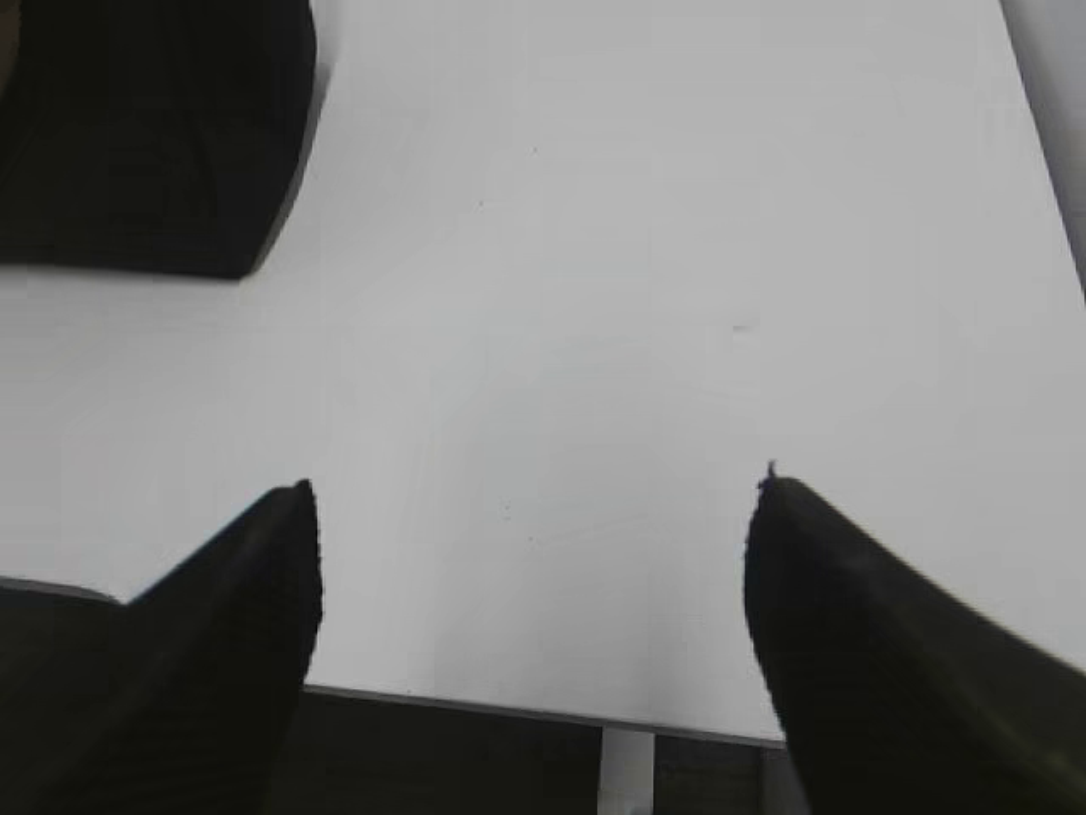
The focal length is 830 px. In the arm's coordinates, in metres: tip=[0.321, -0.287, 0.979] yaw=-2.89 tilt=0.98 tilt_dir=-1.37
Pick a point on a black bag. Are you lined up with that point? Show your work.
Black bag: pixel (155, 138)
Going straight down, the gripper lands at: (489, 754)
Error right in the image ~ -0.135 m
Error up in the image ~ 0.212 m
Image right, in the arm's axes = (cos(yaw), sin(yaw)) = (cos(-2.89), sin(-2.89)) = (-0.969, -0.249)
Image up, in the arm's axes = (-sin(yaw), cos(yaw)) = (0.249, -0.969)
Move = error right * image right + error up * image up = -0.135 * (-0.969, -0.249) + 0.212 * (0.249, -0.969) = (0.184, -0.172) m
Target = tip + move = (0.321, -0.287) + (0.184, -0.172) = (0.505, -0.459) m
Distance to move = sqrt(0.184**2 + (-0.172)**2) = 0.252 m
Lined up (within 0.02 m)? 0.252 >= 0.02, so no
